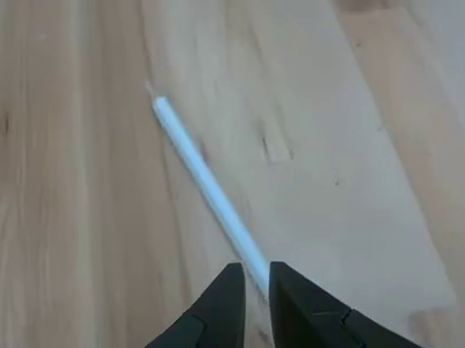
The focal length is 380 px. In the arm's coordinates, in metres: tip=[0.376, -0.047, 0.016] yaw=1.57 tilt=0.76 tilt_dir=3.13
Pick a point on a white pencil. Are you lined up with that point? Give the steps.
White pencil: pixel (209, 193)
Spot straight below the gripper: (248, 293)
Error right in the picture ≈ -0.015 m
Error up in the picture ≈ 0.040 m
Picture right, in the arm's axes = (cos(yaw), sin(yaw)) = (cos(1.57), sin(1.57)) = (0.001, 1.000)
Picture up, in the arm's axes = (-sin(yaw), cos(yaw)) = (-1.000, 0.001)
Move = error right × picture right + error up × picture up = -0.015 × (0.001, 1.000) + 0.040 × (-1.000, 0.001) = (-0.040, -0.015) m
Goal = tip + move = (0.376, -0.047) + (-0.040, -0.015) = (0.336, -0.062) m
Length of the move = √((-0.040)² + (-0.015)²) = 0.043 m
Lined up (within 0.02 m)? 0.043 ≥ 0.02, so no
